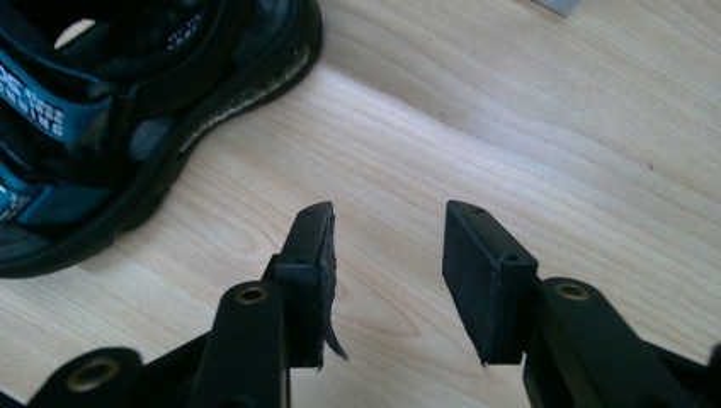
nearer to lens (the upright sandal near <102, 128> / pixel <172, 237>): The upright sandal near <102, 128>
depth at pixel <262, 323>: 2.4 in
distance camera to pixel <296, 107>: 7.5 in
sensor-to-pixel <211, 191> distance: 7.3 in
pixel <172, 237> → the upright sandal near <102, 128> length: 3.1 in
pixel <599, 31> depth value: 7.6 in
